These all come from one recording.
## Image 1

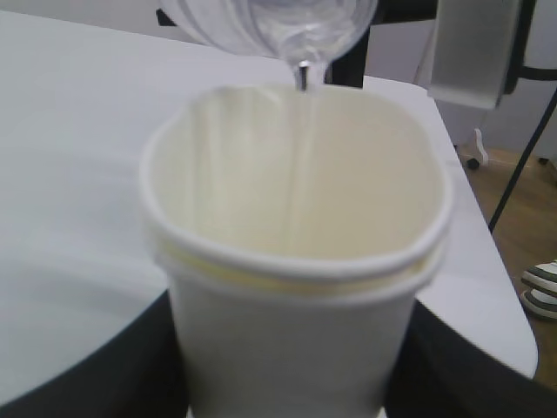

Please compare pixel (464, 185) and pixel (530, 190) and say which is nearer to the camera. Pixel (464, 185), by the look of it.
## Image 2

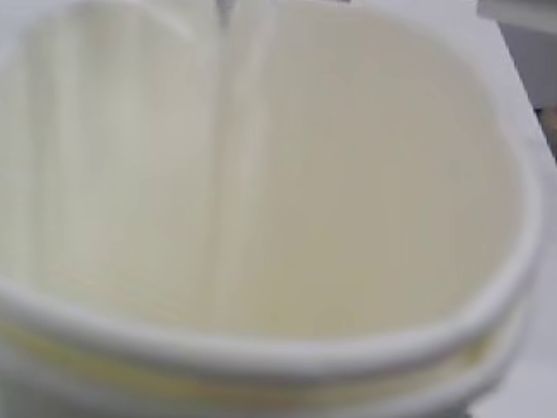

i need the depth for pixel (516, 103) The camera is 42.8cm from pixel (516, 103).
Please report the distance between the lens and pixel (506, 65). The camera is 46.3cm from pixel (506, 65).
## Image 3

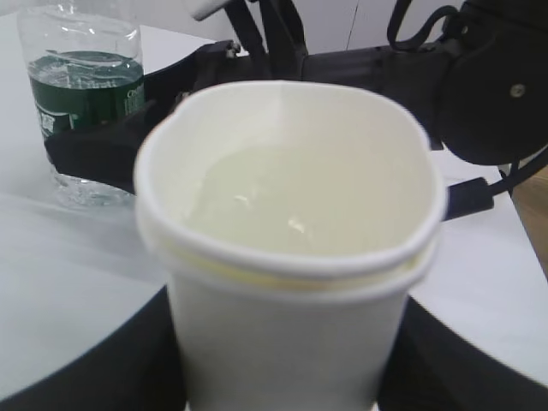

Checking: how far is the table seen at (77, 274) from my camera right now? I'd say 20.8cm.
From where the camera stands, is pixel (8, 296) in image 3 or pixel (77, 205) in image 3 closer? Pixel (8, 296) in image 3, I think.
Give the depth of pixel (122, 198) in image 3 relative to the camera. Around 26.1cm.
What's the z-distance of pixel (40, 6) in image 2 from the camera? Its depth is about 42.3cm.
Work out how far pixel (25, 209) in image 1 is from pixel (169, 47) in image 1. It's about 32.5cm.
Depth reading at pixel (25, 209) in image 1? Looks like 26.0cm.
